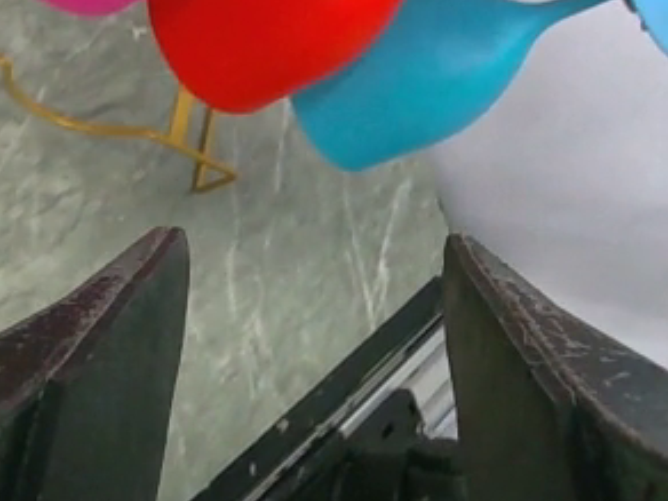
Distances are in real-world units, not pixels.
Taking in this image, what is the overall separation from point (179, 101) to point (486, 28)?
270 millimetres

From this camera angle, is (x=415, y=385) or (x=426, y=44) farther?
(x=415, y=385)

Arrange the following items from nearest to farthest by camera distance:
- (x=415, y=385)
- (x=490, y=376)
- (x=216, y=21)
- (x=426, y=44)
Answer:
(x=490, y=376) < (x=216, y=21) < (x=426, y=44) < (x=415, y=385)

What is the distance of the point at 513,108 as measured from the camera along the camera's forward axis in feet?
2.567

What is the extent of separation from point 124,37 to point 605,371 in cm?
52.1

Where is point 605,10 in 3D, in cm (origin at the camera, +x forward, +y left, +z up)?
(70.2, -21.7, 19.2)

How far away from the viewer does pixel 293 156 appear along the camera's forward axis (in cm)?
67.6

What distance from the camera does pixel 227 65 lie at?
35.5 cm

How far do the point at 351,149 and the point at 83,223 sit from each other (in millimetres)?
193

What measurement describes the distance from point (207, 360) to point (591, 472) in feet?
1.715

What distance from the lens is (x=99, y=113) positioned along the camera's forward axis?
1.791ft

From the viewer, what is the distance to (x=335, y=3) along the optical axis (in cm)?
32.9

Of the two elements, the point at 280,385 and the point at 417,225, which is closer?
the point at 280,385

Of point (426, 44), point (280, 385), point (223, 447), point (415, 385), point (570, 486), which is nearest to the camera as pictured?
point (570, 486)

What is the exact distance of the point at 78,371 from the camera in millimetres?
91

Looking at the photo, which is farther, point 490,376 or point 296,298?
point 296,298

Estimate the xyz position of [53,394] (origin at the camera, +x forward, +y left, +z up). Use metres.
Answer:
(0.085, 0.026, -0.013)

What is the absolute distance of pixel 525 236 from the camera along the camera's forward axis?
83.5 cm

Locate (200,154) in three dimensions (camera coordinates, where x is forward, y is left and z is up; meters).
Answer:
(0.603, 0.091, 0.066)

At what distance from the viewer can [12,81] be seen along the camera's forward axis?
1.624 ft

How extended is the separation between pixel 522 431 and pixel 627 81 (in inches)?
26.50

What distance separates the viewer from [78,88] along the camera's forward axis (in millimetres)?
536

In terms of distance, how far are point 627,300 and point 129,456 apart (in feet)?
2.465
